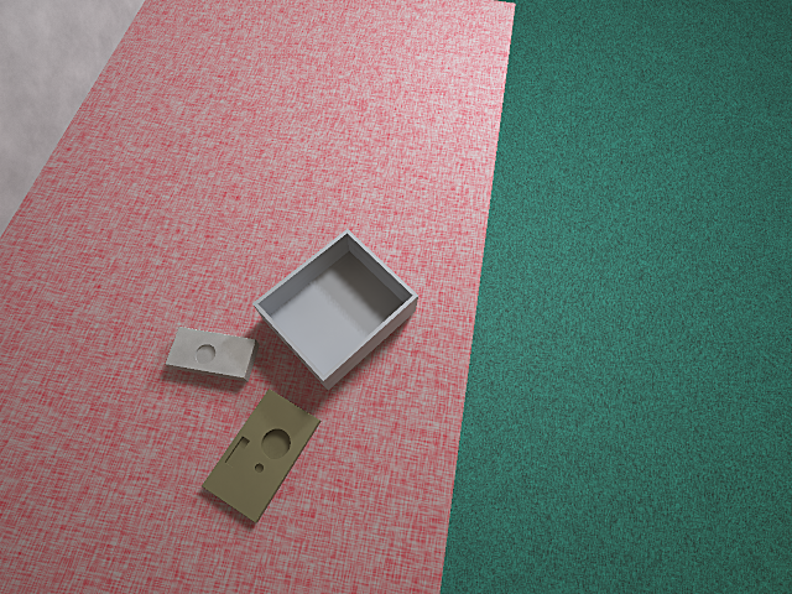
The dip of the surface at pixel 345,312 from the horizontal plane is 0 degrees.
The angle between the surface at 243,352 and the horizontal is 1 degree.
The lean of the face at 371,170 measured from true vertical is 90 degrees.
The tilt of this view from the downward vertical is 23 degrees.
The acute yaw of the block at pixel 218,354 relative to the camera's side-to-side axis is 10 degrees.
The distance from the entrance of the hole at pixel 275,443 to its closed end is 0.4 inches.
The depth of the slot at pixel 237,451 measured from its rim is 0.2 inches.
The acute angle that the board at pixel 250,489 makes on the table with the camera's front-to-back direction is 26 degrees.
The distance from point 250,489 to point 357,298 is 10.7 inches.
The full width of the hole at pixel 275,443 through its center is 1.4 inches.
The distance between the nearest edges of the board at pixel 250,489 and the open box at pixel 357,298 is 1.5 inches.
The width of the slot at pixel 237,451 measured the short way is 0.4 inches.
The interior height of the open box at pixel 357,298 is 2.0 inches.
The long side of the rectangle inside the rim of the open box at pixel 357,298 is 5.9 inches.
